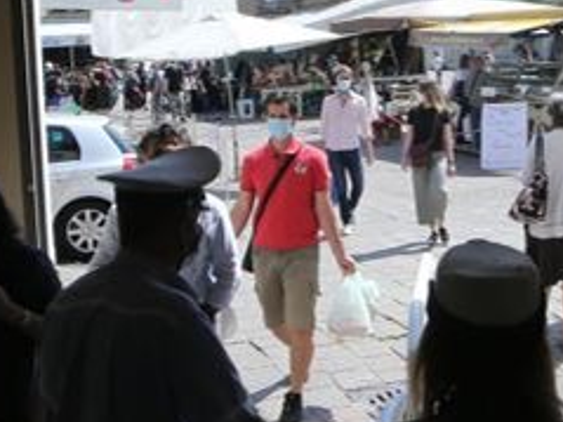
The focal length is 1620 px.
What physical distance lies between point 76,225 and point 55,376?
12353mm

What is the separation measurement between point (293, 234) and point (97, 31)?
11.1m

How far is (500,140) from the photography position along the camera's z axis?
2335 centimetres

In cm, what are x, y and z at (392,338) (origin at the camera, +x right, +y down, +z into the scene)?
(76, 87, 1102)

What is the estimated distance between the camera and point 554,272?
1013 centimetres

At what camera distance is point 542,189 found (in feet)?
33.4

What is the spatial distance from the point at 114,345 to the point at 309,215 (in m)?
5.16

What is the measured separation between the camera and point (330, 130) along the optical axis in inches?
648

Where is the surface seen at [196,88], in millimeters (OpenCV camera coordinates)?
(-2055, -3007, 40692)

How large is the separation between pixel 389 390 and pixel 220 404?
5.80 m

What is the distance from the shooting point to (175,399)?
3598 mm

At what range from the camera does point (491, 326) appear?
265 cm

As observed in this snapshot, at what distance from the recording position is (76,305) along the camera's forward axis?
3694 mm

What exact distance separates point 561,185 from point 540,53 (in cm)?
2811

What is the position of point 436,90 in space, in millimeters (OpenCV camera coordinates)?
(1470, -1128, 15294)

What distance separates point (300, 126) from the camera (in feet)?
113

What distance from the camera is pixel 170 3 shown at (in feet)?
63.1

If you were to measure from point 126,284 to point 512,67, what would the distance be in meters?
31.4
